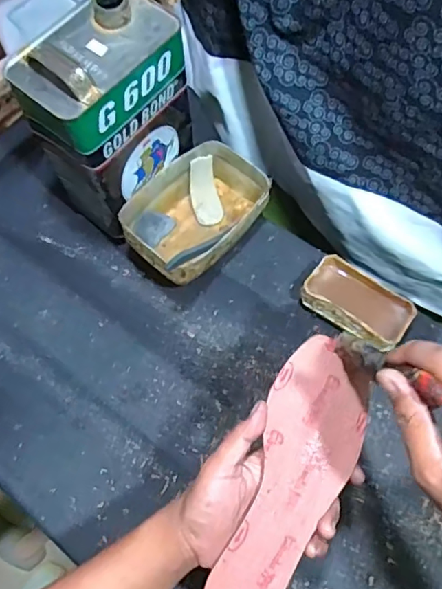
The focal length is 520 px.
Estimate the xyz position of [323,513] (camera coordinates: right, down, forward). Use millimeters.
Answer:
(83, 178, 423)

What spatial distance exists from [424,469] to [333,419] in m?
0.13

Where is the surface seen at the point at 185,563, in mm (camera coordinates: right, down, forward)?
(-29, 219, 424)

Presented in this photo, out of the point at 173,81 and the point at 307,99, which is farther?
the point at 307,99

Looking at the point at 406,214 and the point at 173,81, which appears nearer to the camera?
the point at 173,81

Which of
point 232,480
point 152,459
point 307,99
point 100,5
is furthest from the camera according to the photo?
point 307,99

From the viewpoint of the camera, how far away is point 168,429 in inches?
23.28

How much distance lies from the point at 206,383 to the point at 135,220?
22.6 cm

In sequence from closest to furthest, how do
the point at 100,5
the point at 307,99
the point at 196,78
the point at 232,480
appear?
the point at 232,480 → the point at 100,5 → the point at 307,99 → the point at 196,78

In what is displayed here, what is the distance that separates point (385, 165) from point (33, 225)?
50.9 cm

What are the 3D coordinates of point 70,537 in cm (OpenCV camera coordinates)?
(-15.9, 25.7, 55.0)

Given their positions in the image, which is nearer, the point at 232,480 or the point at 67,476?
the point at 232,480

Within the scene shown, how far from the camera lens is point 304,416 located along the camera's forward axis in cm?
43.7

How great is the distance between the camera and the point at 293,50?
2.318 ft

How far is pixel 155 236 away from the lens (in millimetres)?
683

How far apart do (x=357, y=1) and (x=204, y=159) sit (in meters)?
0.26

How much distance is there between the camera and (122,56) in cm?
51.4

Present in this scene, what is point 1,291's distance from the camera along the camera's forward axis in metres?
0.67

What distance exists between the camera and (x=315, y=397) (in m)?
0.44

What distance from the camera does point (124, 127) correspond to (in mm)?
551

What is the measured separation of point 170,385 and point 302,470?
22.7 cm

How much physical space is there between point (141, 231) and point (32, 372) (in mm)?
220

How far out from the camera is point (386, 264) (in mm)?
891
